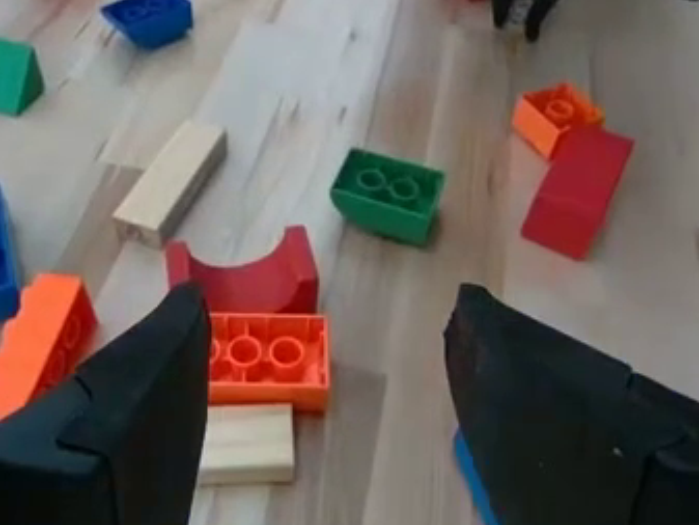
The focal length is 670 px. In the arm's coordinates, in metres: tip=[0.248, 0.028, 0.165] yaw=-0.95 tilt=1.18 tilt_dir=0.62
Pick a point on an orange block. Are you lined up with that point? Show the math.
Orange block: pixel (268, 360)
Spot straight below the gripper: below the picture
Error right in the picture ~ -0.009 m
Error up in the picture ~ 0.082 m
Picture right, in the arm's axes = (cos(yaw), sin(yaw)) = (cos(-0.95), sin(-0.95)) = (0.582, -0.813)
Picture up, in the arm's axes = (-sin(yaw), cos(yaw)) = (0.813, 0.582)
Move = error right * picture right + error up * picture up = -0.009 * (0.582, -0.813) + 0.082 * (0.813, 0.582) = (0.061, 0.055) m
New position = tip + move = (0.248, 0.028) + (0.061, 0.055) = (0.309, 0.083) m
Distance to move = sqrt(0.061**2 + 0.055**2) = 0.082 m
Lined up (within 0.02 m)? 0.082 >= 0.02, so no
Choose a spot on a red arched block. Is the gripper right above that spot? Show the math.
Red arched block: pixel (241, 274)
Spot straight below the gripper: below the picture
Error right in the picture ~ -0.021 m
Error up in the picture ~ 0.131 m
Picture right, in the arm's axes = (cos(yaw), sin(yaw)) = (cos(-0.95), sin(-0.95)) = (0.582, -0.813)
Picture up, in the arm's axes = (-sin(yaw), cos(yaw)) = (0.813, 0.582)
Move = error right * picture right + error up * picture up = -0.021 * (0.582, -0.813) + 0.131 * (0.813, 0.582) = (0.094, 0.093) m
New position = tip + move = (0.248, 0.028) + (0.094, 0.093) = (0.342, 0.121) m
Distance to move = sqrt(0.094**2 + 0.093**2) = 0.132 m
Lined up (within 0.02 m)? 0.132 >= 0.02, so no
